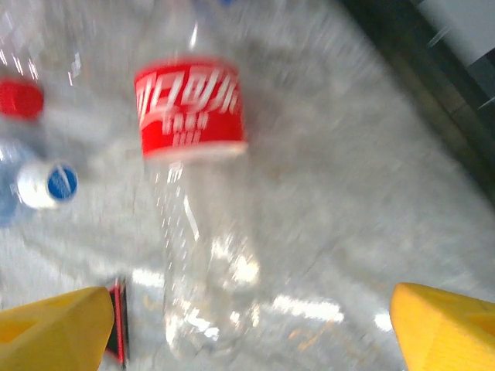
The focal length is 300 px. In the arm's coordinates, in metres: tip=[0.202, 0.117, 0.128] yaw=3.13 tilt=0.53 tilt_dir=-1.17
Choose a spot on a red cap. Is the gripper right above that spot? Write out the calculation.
Red cap: at (21, 97)
Going straight down, the gripper lands at: (288, 243)
Gap right in the picture ≈ -0.190 m
Gap up in the picture ≈ 0.108 m
Picture right, in the arm's axes = (cos(yaw), sin(yaw)) = (cos(3.13), sin(3.13)) = (-1.000, 0.012)
Picture up, in the arm's axes = (-sin(yaw), cos(yaw)) = (-0.012, -1.000)
Move = gap right × picture right + gap up × picture up = -0.190 × (-1.000, 0.012) + 0.108 × (-0.012, -1.000) = (0.189, -0.110) m
Target = tip + move = (0.202, 0.117) + (0.189, -0.110) = (0.391, 0.007) m
Length of the move = √(0.189² + (-0.110)²) = 0.219 m
Lined up (within 0.02 m)? 0.219 ≥ 0.02, so no
